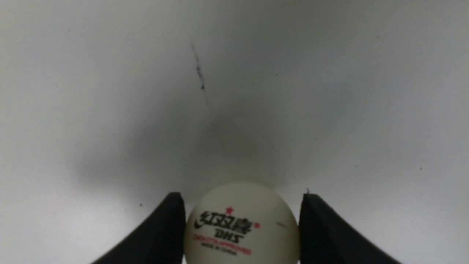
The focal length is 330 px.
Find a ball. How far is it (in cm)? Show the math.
Location: (242, 227)
Edge pixels: (187, 222), (296, 222)
Size in the image = 296 − 187 = 109 px
Real size ≈ 3.5 cm
Depth = focal length × real size / size in the image = 330 × 3.5 / 109 = 10.6 cm
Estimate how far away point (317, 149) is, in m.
0.136
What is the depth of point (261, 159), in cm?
13.2
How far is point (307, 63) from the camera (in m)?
0.129
